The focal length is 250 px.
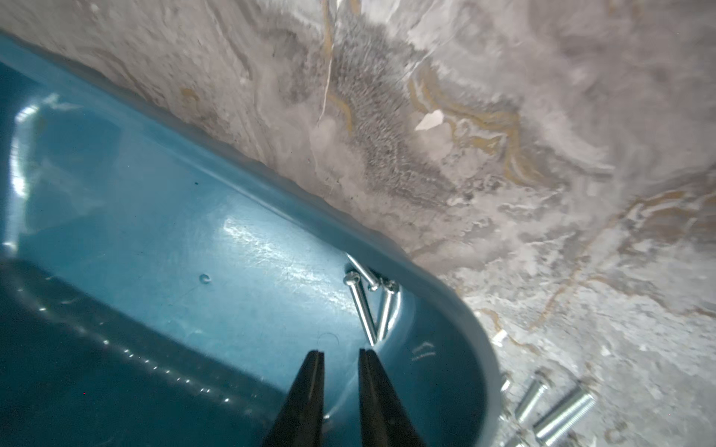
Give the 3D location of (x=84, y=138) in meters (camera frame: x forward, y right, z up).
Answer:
(0.124, -0.130, 0.039)

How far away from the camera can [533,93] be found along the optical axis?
111mm

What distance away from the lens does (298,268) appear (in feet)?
0.450

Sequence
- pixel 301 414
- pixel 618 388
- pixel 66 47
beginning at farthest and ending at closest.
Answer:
pixel 618 388
pixel 66 47
pixel 301 414

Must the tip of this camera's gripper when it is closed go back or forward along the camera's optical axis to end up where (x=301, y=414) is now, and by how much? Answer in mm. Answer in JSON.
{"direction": "back", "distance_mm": 32}

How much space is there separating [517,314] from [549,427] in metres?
0.075

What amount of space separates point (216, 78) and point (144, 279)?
112 mm

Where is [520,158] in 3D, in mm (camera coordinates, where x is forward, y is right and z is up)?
(119, 82, 28)

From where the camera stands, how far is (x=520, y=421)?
0.155 m

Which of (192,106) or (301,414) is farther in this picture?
(192,106)

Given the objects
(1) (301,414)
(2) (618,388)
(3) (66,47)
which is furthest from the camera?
(2) (618,388)

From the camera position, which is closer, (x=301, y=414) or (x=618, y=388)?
(x=301, y=414)

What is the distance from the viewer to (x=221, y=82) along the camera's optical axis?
118 millimetres

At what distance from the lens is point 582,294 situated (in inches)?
5.28

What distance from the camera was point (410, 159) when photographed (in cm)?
12.2

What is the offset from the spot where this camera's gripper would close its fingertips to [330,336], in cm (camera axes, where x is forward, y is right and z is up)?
(5.2, -1.0, -1.2)

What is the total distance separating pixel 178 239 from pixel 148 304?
47 mm

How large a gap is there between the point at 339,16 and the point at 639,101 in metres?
0.136

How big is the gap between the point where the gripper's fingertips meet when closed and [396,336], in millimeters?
54

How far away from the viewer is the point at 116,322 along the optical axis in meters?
0.151

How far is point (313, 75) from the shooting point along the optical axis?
0.377 ft

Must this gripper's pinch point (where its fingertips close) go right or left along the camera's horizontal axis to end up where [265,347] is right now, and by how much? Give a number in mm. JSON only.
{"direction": "left", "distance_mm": 50}

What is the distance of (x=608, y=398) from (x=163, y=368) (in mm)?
271

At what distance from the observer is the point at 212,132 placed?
0.407ft

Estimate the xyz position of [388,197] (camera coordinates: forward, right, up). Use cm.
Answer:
(12.7, 2.1, 1.1)

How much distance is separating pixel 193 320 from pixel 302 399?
11.3 cm

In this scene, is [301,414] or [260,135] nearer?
[301,414]
